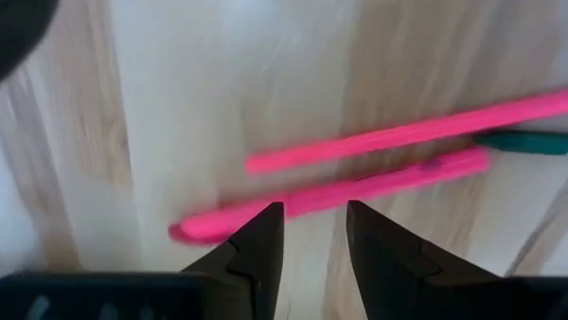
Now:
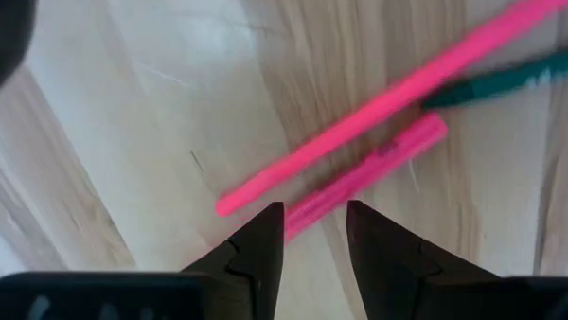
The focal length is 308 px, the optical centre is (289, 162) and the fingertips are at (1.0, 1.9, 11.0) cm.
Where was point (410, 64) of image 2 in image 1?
[480, 99]
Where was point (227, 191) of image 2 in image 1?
[263, 151]
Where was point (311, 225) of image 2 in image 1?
[326, 208]
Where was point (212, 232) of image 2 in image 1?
[228, 184]
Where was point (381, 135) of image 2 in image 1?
[427, 151]
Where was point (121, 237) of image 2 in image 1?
[129, 158]
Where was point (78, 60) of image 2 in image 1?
out of view
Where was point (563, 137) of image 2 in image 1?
[567, 204]
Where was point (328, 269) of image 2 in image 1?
[322, 250]
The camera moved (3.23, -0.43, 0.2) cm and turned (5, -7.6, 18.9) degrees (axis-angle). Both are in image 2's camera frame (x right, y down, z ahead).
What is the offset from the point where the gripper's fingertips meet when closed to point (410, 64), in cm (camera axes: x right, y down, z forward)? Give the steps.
In image 1: (480, 99)
Lens distortion: small
Without the rotation = (480, 99) rotated by (-5, 7.6, -18.9) degrees = (506, 53)
Parallax in x = 506 - 410 = 96 px
Pixels from centre = 506 - 289 = 217 px
Depth = (focal length * move right - pixels from centre * move ahead) / parallax = (308 * 3.23 - 217 * 0.2) / 96 = (994.84 - 43.4) / 96 = 951.44 / 96 = 9.9 cm
Right of the camera = (x - centre x) * depth / focal length = (410 - 289) * 9.9 / 308 = 3.9 cm
Down from the camera = (y - centre y) * depth / focal length = (64 - 162) * 9.9 / 308 = -3.2 cm
Offset = (right, down, depth) - fingertips = (3.9, -3.2, 9.9) - (1.0, 1.9, 11.0) = (2.9, -5.1, -1.1) cm
Between the fingers? no
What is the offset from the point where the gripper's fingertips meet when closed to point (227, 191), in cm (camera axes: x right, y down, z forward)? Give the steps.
In image 1: (263, 151)
Lens distortion: small
Without the rotation = (263, 151) rotated by (-5, 7.6, -18.9) degrees = (305, 180)
Parallax in x = 305 - 227 = 78 px
Pixels from centre = 305 - 289 = 16 px
Depth = (focal length * move right - pixels from centre * move ahead) / parallax = (308 * 3.23 - 16 * 0.2) / 78 = (994.84 - 3.2) / 78 = 991.64 / 78 = 12.7 cm
Right of the camera = (x - centre x) * depth / focal length = (227 - 289) * 12.7 / 308 = -2.6 cm
Down from the camera = (y - centre y) * depth / focal length = (191 - 162) * 12.7 / 308 = 1.2 cm
Offset = (right, down, depth) - fingertips = (-2.6, 1.2, 12.7) - (1.0, 1.9, 11.0) = (-3.6, -0.7, 1.7) cm
Between the fingers? no
